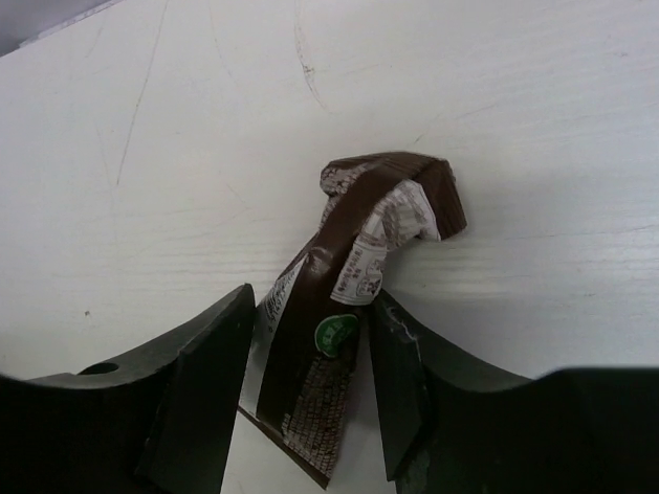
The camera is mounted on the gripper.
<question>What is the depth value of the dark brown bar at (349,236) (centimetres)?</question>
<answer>11.8 cm.</answer>
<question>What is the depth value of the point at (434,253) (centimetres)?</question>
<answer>14.3 cm.</answer>
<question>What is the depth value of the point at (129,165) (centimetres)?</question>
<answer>21.2 cm.</answer>
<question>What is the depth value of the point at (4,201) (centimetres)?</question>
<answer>26.2 cm.</answer>
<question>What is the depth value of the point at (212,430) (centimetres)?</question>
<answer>10.3 cm.</answer>
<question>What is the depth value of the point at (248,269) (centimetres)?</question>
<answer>17.6 cm.</answer>
